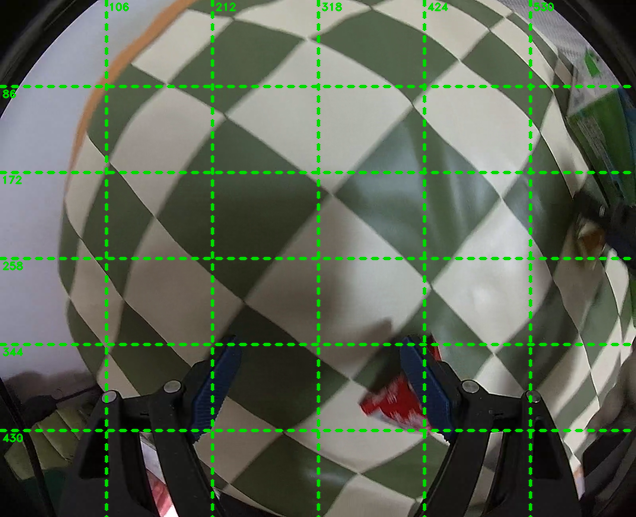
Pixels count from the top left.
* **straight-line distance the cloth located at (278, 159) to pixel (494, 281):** 13.8 centimeters
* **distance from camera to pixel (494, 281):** 11.6 centimeters
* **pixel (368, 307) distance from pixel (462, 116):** 12.3 centimeters
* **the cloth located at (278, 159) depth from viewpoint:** 11.4 centimeters
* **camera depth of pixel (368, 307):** 12.1 centimeters
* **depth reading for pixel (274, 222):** 11.9 centimeters
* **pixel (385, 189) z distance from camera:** 11.5 centimeters
